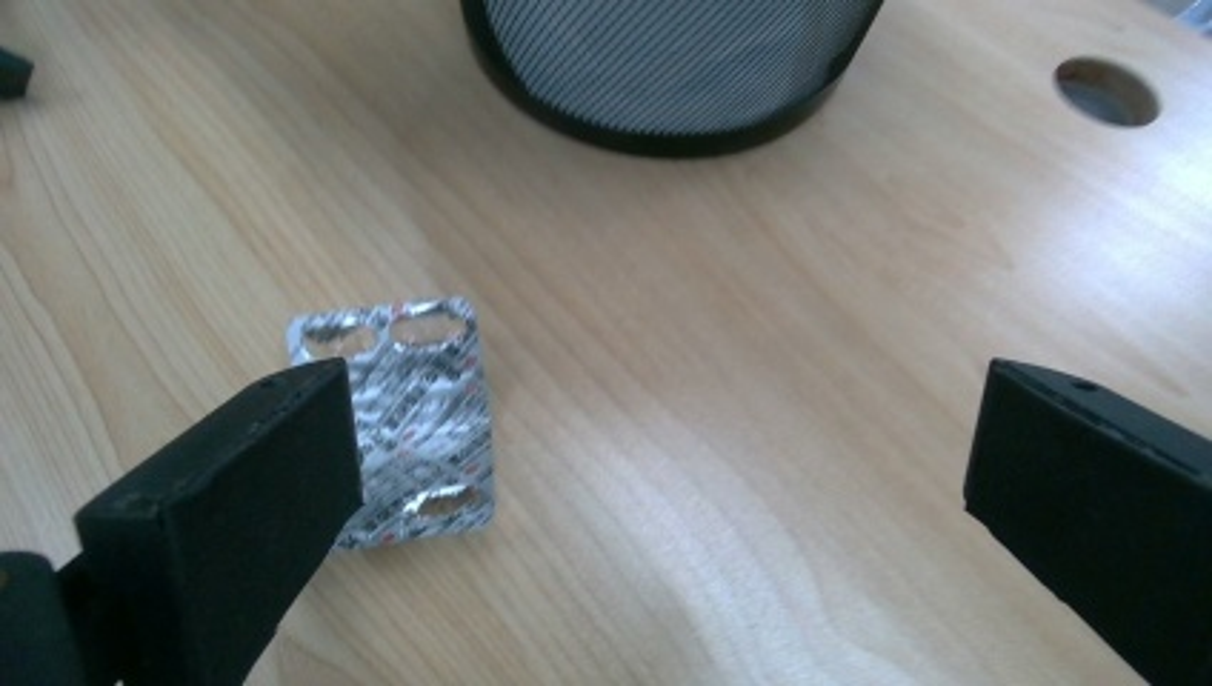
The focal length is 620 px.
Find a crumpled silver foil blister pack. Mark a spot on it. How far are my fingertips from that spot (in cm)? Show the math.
Where the fingertips would meet: at (654, 378), depth ≈ 11.2 cm
Crumpled silver foil blister pack: at (407, 421), depth ≈ 19.8 cm
Forward = object depth - fingertip depth = 19.8 - 11.2 = 8.6 cm
Right of the fingertips ≈ -7.2 cm
Down from the fingertips ≈ 1.9 cm
Straight-line distance = sqrt(forward^2 + right^2 + down^2) = sqrt(8.6^2 + (-7.2)^2 + 1.9^2) = 11.4 cm
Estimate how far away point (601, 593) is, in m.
0.18
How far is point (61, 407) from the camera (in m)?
0.20
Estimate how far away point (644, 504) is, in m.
0.20
